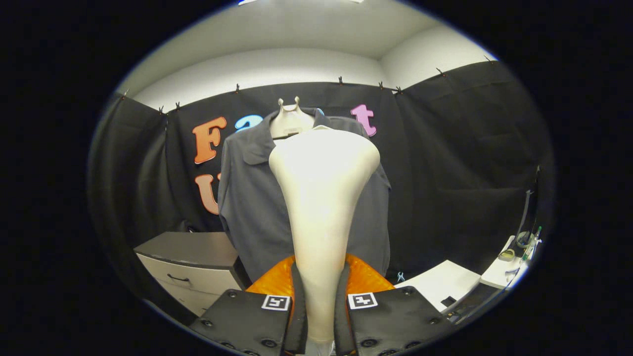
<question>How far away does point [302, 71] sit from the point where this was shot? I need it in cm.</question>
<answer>108.3 centimeters</answer>
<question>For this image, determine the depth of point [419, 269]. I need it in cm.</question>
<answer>106.7 centimeters</answer>
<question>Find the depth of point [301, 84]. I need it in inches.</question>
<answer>39.5 inches</answer>
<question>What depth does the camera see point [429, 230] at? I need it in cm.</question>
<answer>103.7 centimeters</answer>
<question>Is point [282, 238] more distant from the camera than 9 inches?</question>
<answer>yes</answer>
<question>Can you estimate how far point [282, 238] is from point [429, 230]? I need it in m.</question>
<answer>1.243 meters</answer>
